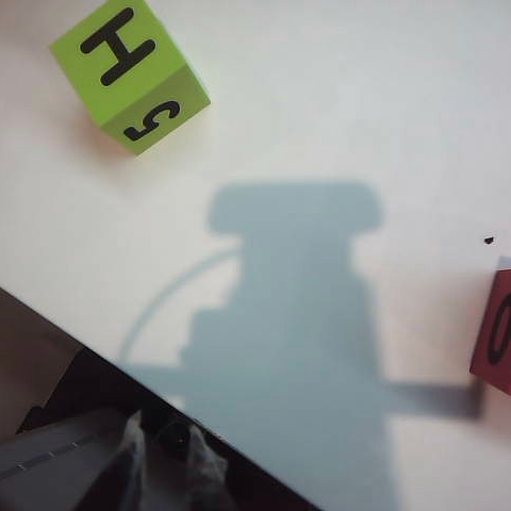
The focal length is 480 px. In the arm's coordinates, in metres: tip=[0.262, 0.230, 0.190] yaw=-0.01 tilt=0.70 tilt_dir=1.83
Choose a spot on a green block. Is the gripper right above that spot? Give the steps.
Green block: pixel (134, 82)
Spot straight below the gripper: (261, 364)
Gap right in the picture ≈ -0.053 m
Gap up in the picture ≈ 0.130 m
Picture right, in the arm's axes = (cos(yaw), sin(yaw)) = (cos(-0.01), sin(-0.01)) = (1.000, -0.010)
Picture up, in the arm's axes = (-sin(yaw), cos(yaw)) = (0.010, 1.000)
Move = gap right × picture right + gap up × picture up = -0.053 × (1.000, -0.010) + 0.130 × (0.010, 1.000) = (-0.052, 0.131) m
Goal = tip + move = (0.262, 0.230) + (-0.052, 0.131) = (0.210, 0.361) m
Distance to move = √((-0.052)² + 0.131²) = 0.141 m
Lined up (within 0.02 m)? 0.141 ≥ 0.02, so no
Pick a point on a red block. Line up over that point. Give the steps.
Red block: pixel (508, 350)
Spot straight below the gripper: (261, 364)
Gap right in the picture ≈ 0.101 m
Gap up in the picture ≈ 0.014 m
Picture right, in the arm's axes = (cos(yaw), sin(yaw)) = (cos(-0.01), sin(-0.01)) = (1.000, -0.010)
Picture up, in the arm's axes = (-sin(yaw), cos(yaw)) = (0.010, 1.000)
Move = gap right × picture right + gap up × picture up = 0.101 × (1.000, -0.010) + 0.014 × (0.010, 1.000) = (0.101, 0.013) m
Goal = tip + move = (0.262, 0.230) + (0.101, 0.013) = (0.363, 0.243) m
Distance to move = √(0.101² + 0.013²) = 0.102 m
Already lined up (within 0.02 m)? 0.102 ≥ 0.02, so no
